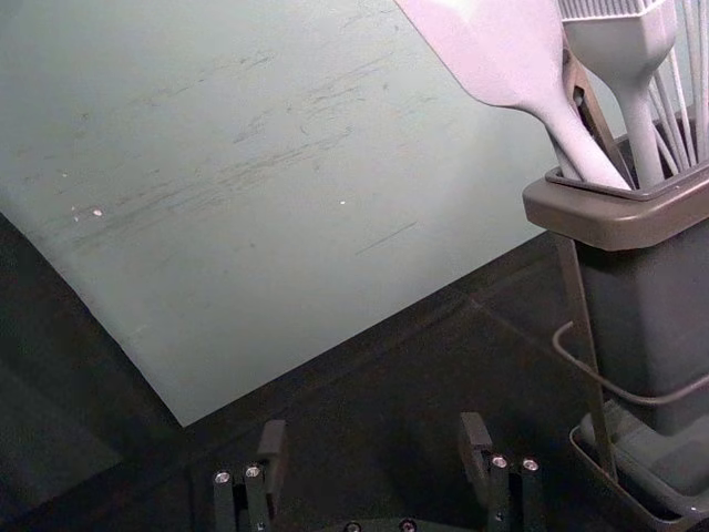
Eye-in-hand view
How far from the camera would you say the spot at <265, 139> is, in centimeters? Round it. 64 centimeters
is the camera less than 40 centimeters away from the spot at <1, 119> no
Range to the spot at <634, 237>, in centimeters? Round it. 17 centimeters
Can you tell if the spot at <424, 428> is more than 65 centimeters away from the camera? no
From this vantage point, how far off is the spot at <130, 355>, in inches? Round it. 26 inches
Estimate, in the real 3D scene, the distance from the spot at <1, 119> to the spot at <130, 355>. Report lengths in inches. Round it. 14 inches
